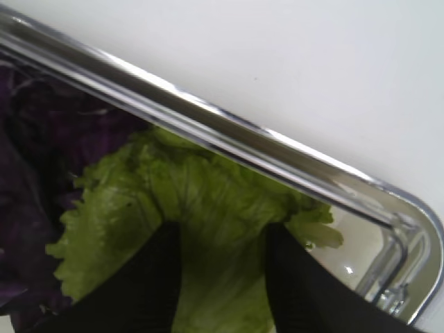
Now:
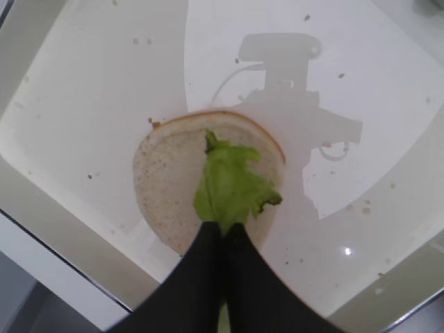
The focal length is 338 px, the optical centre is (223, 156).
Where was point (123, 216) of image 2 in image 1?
out of view
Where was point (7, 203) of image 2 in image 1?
out of view
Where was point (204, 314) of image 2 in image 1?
on the gripper
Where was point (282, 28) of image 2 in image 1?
out of view
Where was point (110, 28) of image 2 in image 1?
out of view
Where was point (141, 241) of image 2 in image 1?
out of view
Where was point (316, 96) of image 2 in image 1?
out of view
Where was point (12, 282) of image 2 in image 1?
out of view
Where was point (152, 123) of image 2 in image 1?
out of view
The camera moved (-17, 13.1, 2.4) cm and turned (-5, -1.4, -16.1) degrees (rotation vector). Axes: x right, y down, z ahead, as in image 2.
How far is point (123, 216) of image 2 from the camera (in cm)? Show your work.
Match in image 1: out of view, so can't triangulate
Depth ≈ 21.7 cm
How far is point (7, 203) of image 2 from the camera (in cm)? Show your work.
Match in image 1: out of view, so can't triangulate
Depth ≈ 20.6 cm
